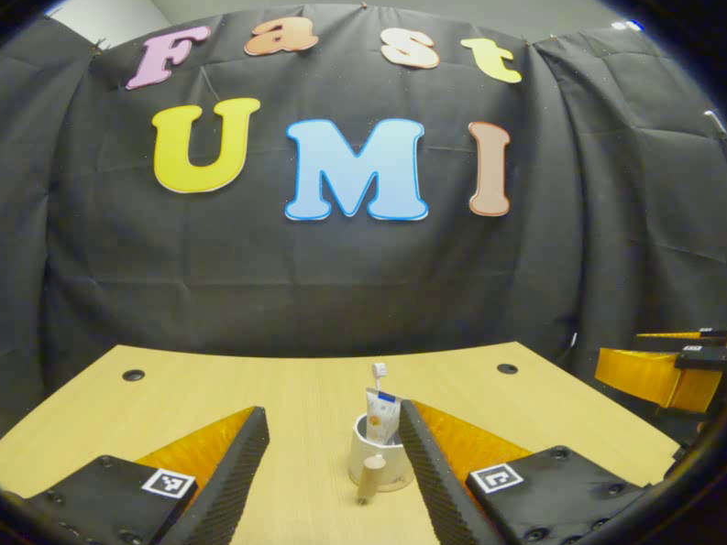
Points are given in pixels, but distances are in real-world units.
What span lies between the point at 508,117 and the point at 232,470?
96.9 centimetres

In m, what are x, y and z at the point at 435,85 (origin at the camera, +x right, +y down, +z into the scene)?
(0.226, -0.593, 0.653)

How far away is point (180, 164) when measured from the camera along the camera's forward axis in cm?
57.7

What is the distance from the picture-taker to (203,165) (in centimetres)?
59.4

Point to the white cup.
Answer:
(370, 463)

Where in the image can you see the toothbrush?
(379,372)

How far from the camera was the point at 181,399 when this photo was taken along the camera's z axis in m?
0.433

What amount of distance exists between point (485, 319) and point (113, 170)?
3.768 feet

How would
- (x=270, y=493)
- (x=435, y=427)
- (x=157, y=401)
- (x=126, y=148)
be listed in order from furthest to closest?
1. (x=126, y=148)
2. (x=157, y=401)
3. (x=270, y=493)
4. (x=435, y=427)

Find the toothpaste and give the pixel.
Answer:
[381, 413]

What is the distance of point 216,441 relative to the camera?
0.285 feet

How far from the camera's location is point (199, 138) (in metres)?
0.583

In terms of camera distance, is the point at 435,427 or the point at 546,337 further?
the point at 546,337

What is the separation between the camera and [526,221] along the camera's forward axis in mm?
700

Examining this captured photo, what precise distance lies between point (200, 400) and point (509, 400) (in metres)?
0.602

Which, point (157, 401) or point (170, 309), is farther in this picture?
point (170, 309)

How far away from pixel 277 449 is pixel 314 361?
32.8 centimetres

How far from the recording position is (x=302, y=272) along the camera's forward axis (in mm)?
697

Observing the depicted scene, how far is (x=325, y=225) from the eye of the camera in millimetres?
691

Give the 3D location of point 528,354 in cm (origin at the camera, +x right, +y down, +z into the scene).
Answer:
(45.4, 24.2, 67.8)

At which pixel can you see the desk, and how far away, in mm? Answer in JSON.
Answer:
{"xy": [194, 397], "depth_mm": 453}
